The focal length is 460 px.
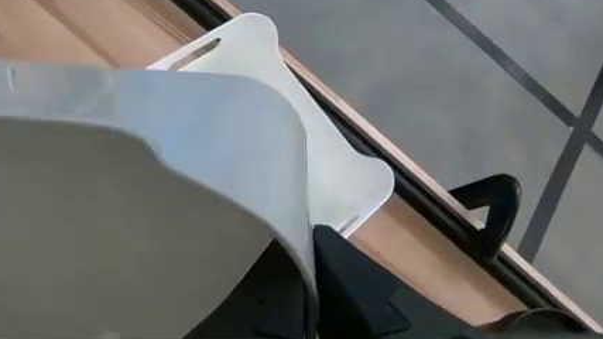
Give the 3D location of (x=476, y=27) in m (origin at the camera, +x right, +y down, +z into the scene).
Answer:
(0.768, -0.629, 2.091)

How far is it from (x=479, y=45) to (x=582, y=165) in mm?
665

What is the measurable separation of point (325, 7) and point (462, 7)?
691 millimetres

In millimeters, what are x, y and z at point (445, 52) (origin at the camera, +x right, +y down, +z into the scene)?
(597, -489, 1973)

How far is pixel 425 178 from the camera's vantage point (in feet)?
1.643

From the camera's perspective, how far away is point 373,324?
64mm

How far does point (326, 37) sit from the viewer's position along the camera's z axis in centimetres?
177.2

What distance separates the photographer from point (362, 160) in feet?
1.351

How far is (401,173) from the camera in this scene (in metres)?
0.488

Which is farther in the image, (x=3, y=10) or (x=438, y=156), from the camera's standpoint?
(x=438, y=156)

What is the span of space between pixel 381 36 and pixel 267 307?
1922mm

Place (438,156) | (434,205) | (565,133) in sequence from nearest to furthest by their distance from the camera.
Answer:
(434,205)
(438,156)
(565,133)

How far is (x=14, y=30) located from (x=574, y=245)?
2016 mm

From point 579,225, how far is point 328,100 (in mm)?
1825

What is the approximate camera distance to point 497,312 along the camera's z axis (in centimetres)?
48.8

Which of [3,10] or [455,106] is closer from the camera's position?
[3,10]

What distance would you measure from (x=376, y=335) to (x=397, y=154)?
1.441 feet

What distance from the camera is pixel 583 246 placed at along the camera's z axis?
1.880 metres

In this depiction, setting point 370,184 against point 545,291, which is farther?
point 545,291

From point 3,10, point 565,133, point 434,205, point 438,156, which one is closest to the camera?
point 3,10

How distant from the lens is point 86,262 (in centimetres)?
17.8

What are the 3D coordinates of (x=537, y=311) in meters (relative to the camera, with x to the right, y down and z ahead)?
(0.191, 0.116, 0.390)

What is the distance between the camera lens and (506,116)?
1968 mm
